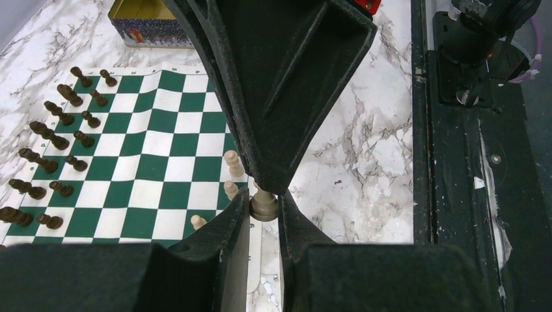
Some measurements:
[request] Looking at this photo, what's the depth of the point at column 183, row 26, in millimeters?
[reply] roughly 128 millimeters
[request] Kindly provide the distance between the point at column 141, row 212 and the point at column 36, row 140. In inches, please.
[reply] roughly 8.4 inches
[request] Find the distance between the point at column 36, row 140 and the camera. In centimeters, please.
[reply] roughly 40.6 centimeters
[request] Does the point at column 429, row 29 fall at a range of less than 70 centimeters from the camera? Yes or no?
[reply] yes
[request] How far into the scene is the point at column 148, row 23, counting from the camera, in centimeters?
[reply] roughly 44.0 centimeters
